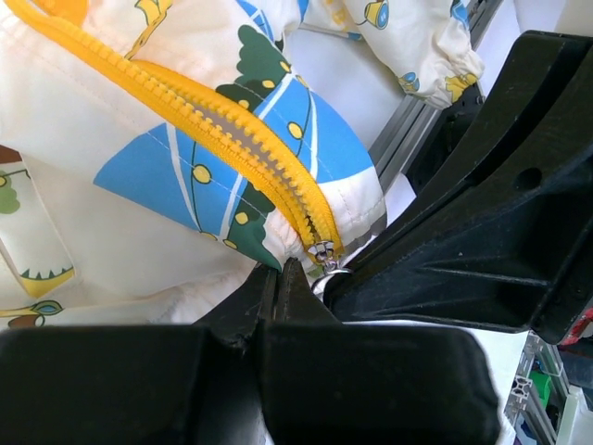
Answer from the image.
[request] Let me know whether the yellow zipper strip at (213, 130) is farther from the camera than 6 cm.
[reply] yes
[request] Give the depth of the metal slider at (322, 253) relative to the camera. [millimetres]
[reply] 136 mm
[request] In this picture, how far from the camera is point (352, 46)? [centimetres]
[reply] 32.2 cm
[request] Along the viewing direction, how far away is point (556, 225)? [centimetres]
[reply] 12.6 cm
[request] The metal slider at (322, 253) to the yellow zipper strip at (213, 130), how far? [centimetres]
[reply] 5.8 cm
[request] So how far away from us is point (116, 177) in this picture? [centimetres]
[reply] 12.3 cm
